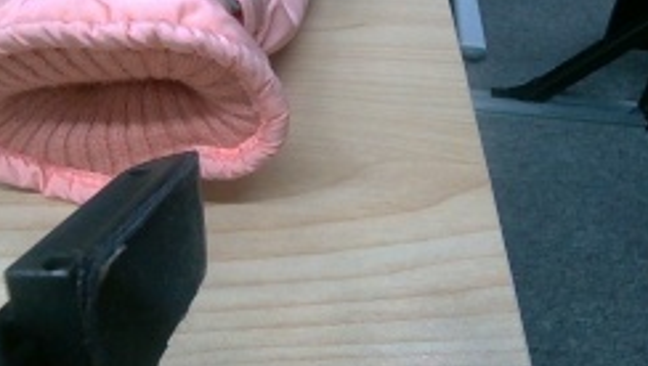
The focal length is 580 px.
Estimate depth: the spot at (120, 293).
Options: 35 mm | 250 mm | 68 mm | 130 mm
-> 68 mm
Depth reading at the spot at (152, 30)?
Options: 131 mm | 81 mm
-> 131 mm
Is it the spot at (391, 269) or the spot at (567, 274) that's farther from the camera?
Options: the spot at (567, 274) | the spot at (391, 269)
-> the spot at (567, 274)
